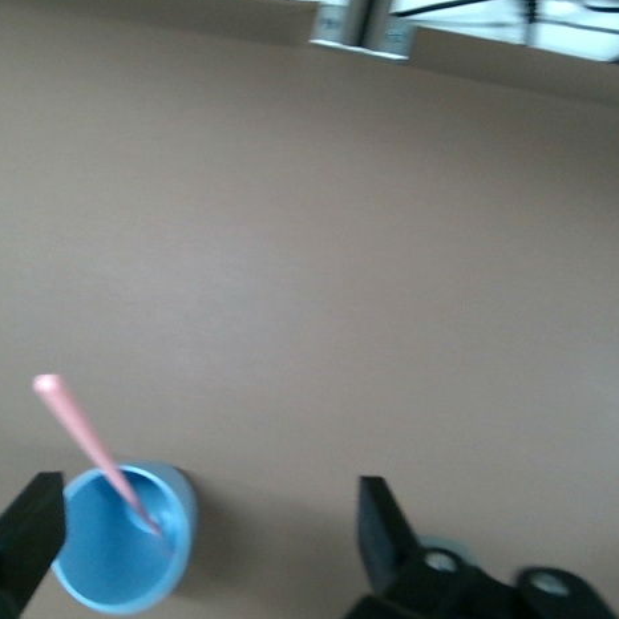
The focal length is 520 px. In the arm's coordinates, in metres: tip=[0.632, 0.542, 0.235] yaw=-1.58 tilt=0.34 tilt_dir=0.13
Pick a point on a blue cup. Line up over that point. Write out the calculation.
Blue cup: pixel (118, 569)
Where the gripper would land: (250, 445)
Gap right in the picture: about -0.082 m
Gap up in the picture: about -0.072 m
Picture right, in the arm's axes = (cos(yaw), sin(yaw)) = (cos(-1.58), sin(-1.58)) = (-0.009, -1.000)
Picture up, in the arm's axes = (-sin(yaw), cos(yaw)) = (1.000, -0.009)
Move = gap right * picture right + gap up * picture up = -0.082 * (-0.009, -1.000) + (-0.072) * (1.000, -0.009) = (-0.071, 0.083) m
New position = tip + move = (0.632, 0.542) + (-0.071, 0.083) = (0.561, 0.625) m
Distance to move = sqrt((-0.071)^2 + 0.083^2) = 0.109 m
Lined up before moving (within 0.02 m)? 0.109 >= 0.02, so no
